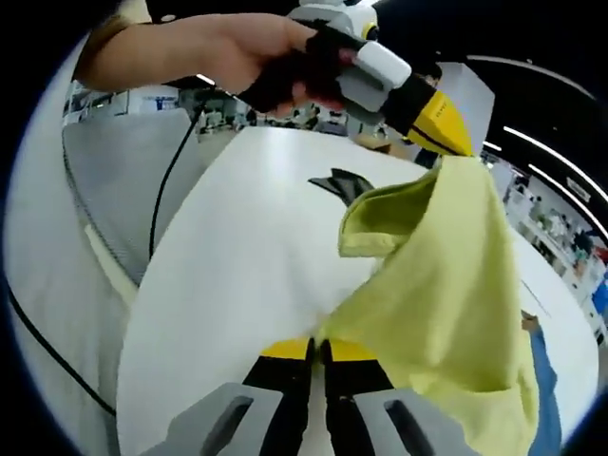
Question: From the camera, how far is point (407, 192) (centimeters)?
Answer: about 11.5 centimeters

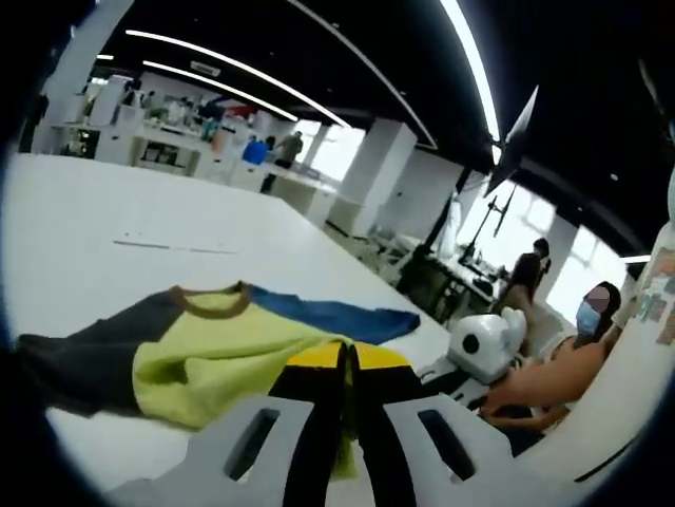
Question: From the camera, how far is point (193, 169) (centimeters)?
Answer: about 183.3 centimeters

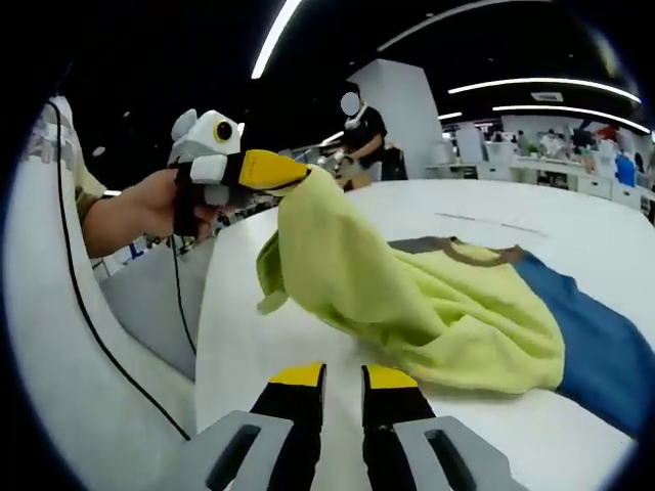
Question: From the camera, how far is point (372, 303) (centimeters)?
Answer: about 14.4 centimeters

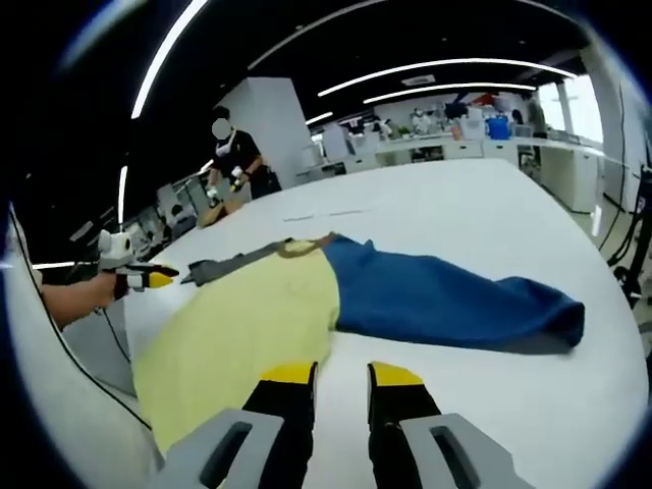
Question: From the camera, how far is point (224, 232) (centimeters)?
Answer: about 83.2 centimeters

